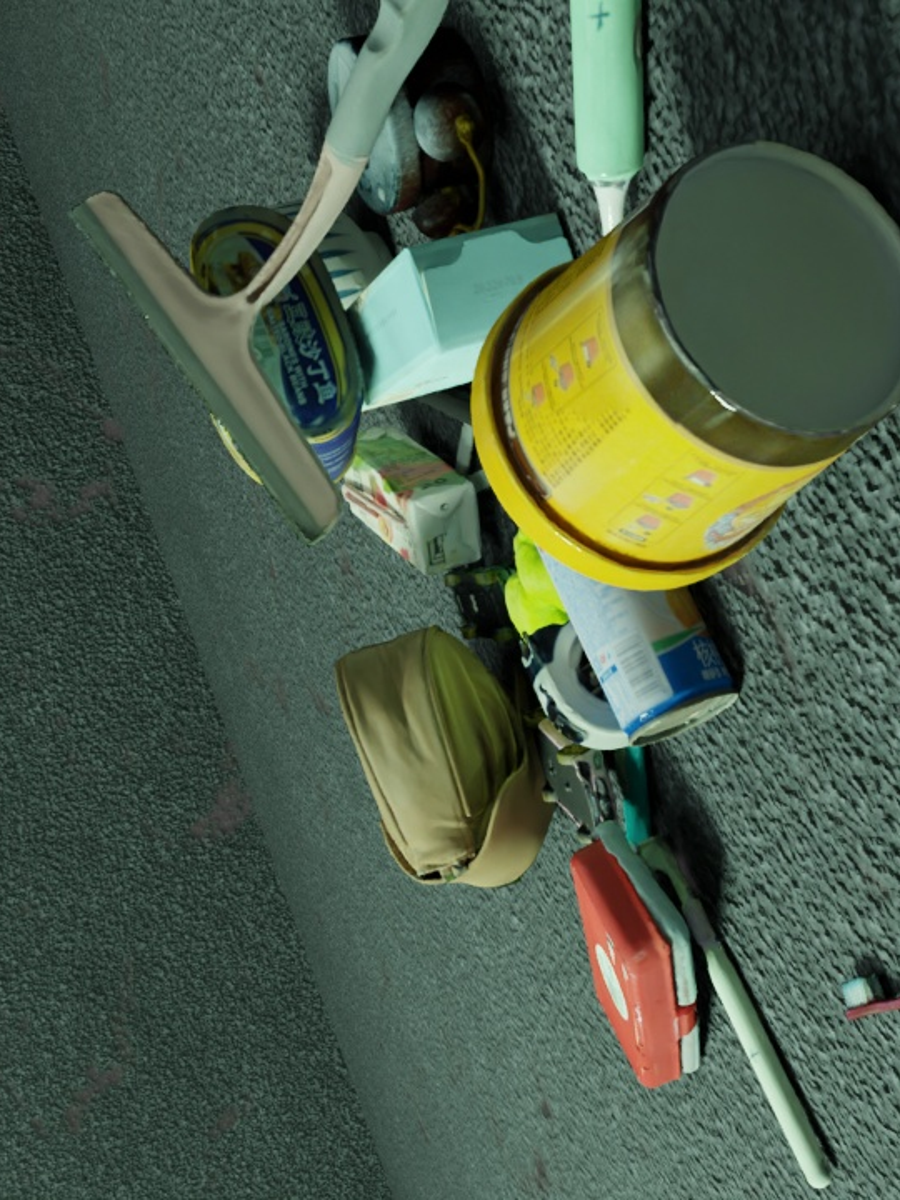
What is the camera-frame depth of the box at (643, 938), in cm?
81.9
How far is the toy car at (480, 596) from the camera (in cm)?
89.2
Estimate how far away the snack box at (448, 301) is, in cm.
74.3
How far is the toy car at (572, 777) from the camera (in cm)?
83.9
